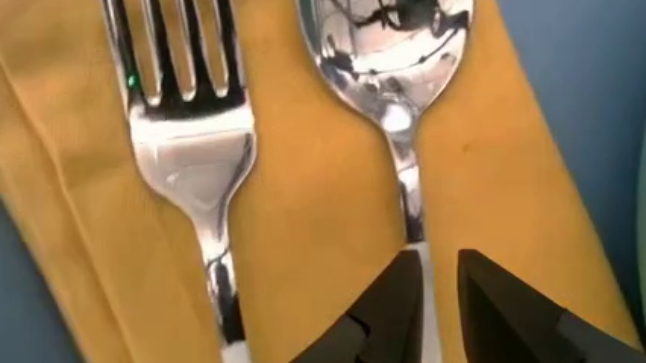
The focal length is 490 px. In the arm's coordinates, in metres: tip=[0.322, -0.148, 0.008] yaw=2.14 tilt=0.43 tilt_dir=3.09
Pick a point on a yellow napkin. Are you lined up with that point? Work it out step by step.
Yellow napkin: at (310, 205)
Spot straight below the gripper: (421, 259)
Offset right in the image: about -0.026 m
Offset up in the image: about 0.013 m
Image right, in the arm's axes = (cos(yaw), sin(yaw)) = (cos(2.14), sin(2.14)) = (-0.539, 0.842)
Image up, in the arm's axes = (-sin(yaw), cos(yaw)) = (-0.842, -0.539)
Move = offset right * image right + offset up * image up = -0.026 * (-0.539, 0.842) + 0.013 * (-0.842, -0.539) = (0.003, -0.029) m
Target = tip + move = (0.322, -0.148) + (0.003, -0.029) = (0.325, -0.177) m
Length of the move = sqrt(0.003^2 + (-0.029)^2) = 0.029 m
Lined up (within 0.02 m)? 0.029 >= 0.02, so no
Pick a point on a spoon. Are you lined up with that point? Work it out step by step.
Spoon: at (388, 6)
Spot straight below the gripper: (421, 259)
Offset right in the image: about -0.009 m
Offset up in the image: about 0.059 m
Image right, in the arm's axes = (cos(yaw), sin(yaw)) = (cos(2.14), sin(2.14)) = (-0.539, 0.842)
Image up, in the arm's axes = (-sin(yaw), cos(yaw)) = (-0.842, -0.539)
Move = offset right * image right + offset up * image up = -0.009 * (-0.539, 0.842) + 0.059 * (-0.842, -0.539) = (-0.045, -0.039) m
Target = tip + move = (0.322, -0.148) + (-0.045, -0.039) = (0.277, -0.187) m
Length of the move = sqrt((-0.045)^2 + (-0.039)^2) = 0.060 m
Lined up (within 0.02 m)? 0.060 >= 0.02, so no
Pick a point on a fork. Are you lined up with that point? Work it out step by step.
Fork: at (181, 99)
Spot straight below the gripper: (421, 259)
Offset right in the image: about -0.054 m
Offset up in the image: about 0.037 m
Image right, in the arm's axes = (cos(yaw), sin(yaw)) = (cos(2.14), sin(2.14)) = (-0.539, 0.842)
Image up, in the arm's axes = (-sin(yaw), cos(yaw)) = (-0.842, -0.539)
Move = offset right * image right + offset up * image up = -0.054 * (-0.539, 0.842) + 0.037 * (-0.842, -0.539) = (-0.002, -0.065) m
Target = tip + move = (0.322, -0.148) + (-0.002, -0.065) = (0.320, -0.213) m
Length of the move = sqrt((-0.002)^2 + (-0.065)^2) = 0.065 m
Lined up (within 0.02 m)? 0.065 >= 0.02, so no
